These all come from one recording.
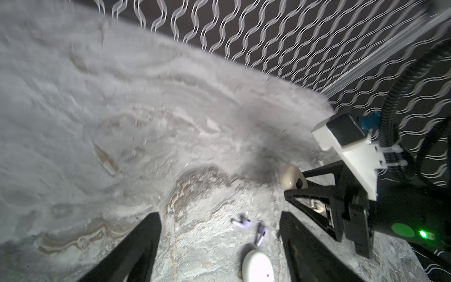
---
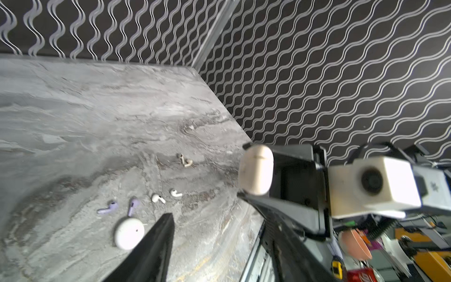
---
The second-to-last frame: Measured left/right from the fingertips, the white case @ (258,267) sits 5.4 centimeters to the right.
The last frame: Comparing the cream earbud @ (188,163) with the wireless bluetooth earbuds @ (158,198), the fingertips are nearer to the wireless bluetooth earbuds.
